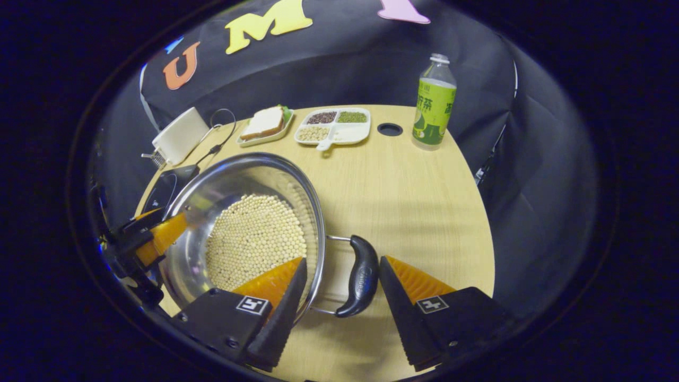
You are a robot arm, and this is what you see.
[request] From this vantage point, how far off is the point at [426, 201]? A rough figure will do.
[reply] Roughly 23 cm.
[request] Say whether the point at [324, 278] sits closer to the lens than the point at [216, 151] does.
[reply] Yes.
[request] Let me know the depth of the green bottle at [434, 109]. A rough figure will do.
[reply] It's about 21 cm away.
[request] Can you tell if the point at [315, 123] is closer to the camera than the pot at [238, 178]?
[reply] No.
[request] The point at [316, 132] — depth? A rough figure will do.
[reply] Around 35 cm.
